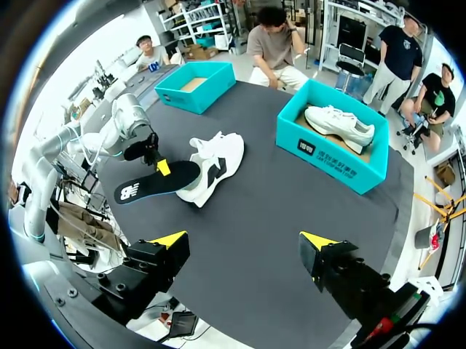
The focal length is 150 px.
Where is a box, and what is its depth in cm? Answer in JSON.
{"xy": [196, 98], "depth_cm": 59.2}
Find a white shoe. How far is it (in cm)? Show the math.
Pixel: (219, 155)
Edges: (200, 207), (220, 131)
Span in the image = √((220 − 200)² + (207 − 131)²) = 79 px
Real span ≈ 25.8 cm
Distance = focal length × real span ÷ span in the image = 150 × 25.8 ÷ 79 = 49.0 cm
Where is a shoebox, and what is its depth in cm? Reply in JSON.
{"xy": [362, 171], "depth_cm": 34.0}
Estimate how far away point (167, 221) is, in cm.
48.3
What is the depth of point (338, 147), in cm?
35.2
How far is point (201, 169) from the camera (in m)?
0.444
